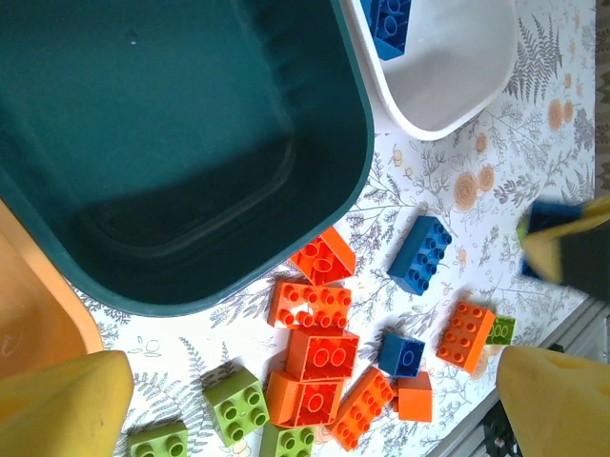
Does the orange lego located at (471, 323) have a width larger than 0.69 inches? Yes
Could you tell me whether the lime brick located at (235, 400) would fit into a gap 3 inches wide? Yes
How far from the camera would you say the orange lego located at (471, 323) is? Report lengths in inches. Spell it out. Fourteen inches
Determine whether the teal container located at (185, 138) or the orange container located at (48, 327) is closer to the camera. The orange container
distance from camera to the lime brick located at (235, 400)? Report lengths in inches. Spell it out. Nine inches
